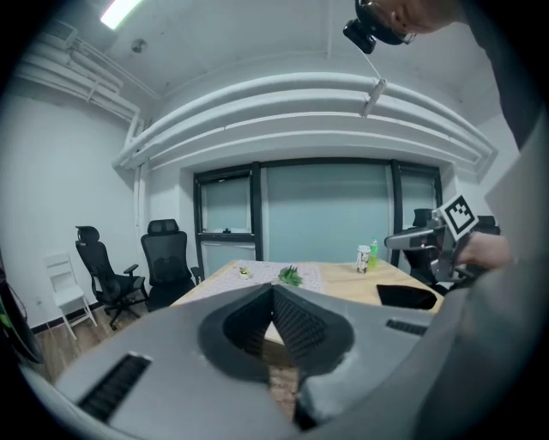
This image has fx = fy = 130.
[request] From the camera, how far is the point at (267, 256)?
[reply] about 1.591 meters
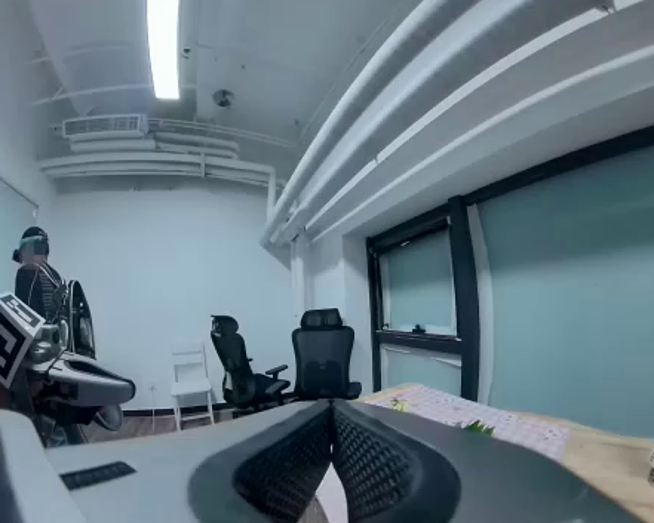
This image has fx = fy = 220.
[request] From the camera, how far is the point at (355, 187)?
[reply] about 1.590 meters
